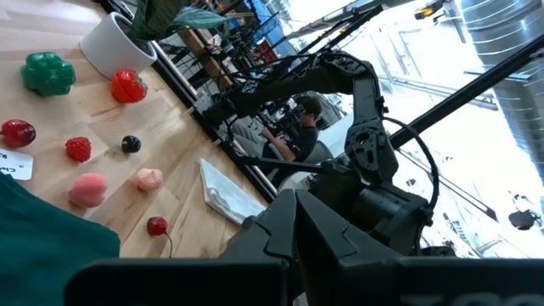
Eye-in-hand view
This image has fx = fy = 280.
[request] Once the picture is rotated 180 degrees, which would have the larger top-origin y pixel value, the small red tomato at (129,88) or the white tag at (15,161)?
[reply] the small red tomato
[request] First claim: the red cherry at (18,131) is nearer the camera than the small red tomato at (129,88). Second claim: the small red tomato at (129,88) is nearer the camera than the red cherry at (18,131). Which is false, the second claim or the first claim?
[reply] the second claim
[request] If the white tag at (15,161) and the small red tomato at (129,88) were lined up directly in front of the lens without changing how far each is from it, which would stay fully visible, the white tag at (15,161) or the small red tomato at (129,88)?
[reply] the white tag
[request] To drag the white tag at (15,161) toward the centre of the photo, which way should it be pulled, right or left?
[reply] right
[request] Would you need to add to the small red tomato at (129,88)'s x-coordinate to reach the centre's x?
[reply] yes
